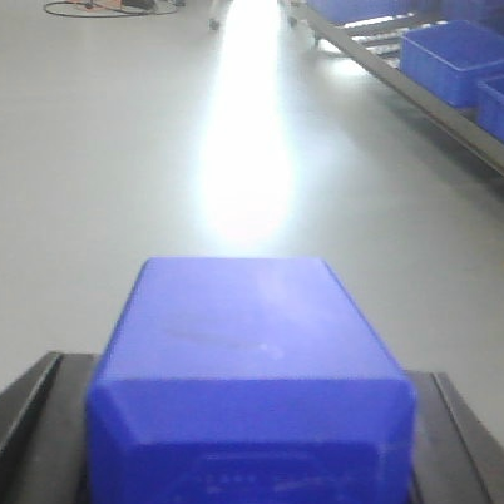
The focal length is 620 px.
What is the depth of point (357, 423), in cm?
8.1
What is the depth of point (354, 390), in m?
0.084
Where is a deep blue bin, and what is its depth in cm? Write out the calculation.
Pixel: (251, 406)
Endpoints: (88, 430), (411, 430)
Size in pixels = 411 − 88 = 323 px
True size ≈ 4.3 cm
Distance = focal length × true size / size in pixels = 620 × 4.3 / 323 = 8.3 cm
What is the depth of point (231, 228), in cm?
190.4
